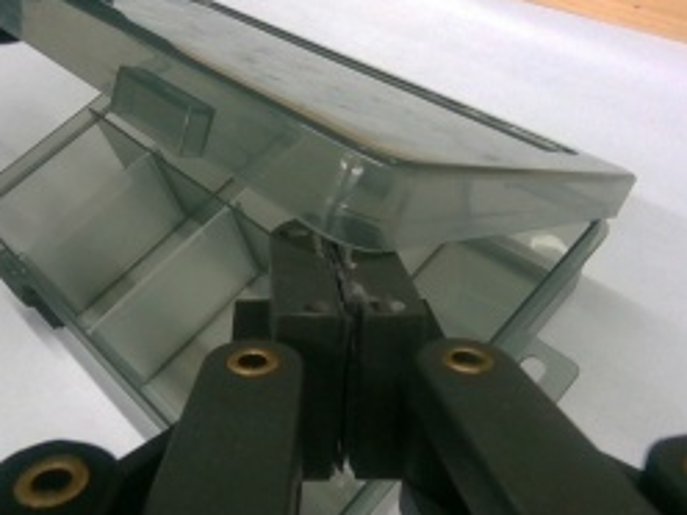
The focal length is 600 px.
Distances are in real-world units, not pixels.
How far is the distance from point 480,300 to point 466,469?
159 mm

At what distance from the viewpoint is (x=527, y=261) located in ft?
0.730

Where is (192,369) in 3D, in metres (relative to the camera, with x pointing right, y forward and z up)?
(-0.056, 0.216, -0.041)

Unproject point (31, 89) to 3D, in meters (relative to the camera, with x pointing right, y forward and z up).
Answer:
(-0.182, 0.338, 0.098)

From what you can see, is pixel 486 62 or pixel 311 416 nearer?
pixel 311 416

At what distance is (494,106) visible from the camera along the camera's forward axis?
270 mm

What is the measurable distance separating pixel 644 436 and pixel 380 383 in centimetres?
13.5

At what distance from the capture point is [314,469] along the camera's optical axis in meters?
0.082

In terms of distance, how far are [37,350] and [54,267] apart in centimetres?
4.2

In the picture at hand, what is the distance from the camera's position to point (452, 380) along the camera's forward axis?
0.072 metres

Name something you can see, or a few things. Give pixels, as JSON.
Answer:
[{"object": "tray", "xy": [112, 283]}]

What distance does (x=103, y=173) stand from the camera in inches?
10.55

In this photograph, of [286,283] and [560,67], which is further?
[560,67]

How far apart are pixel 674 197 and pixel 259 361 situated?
0.669 feet

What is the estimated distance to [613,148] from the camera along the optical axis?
0.812 feet

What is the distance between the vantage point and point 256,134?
0.318ft

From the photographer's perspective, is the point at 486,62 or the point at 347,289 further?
the point at 486,62

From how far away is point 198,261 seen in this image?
202 millimetres
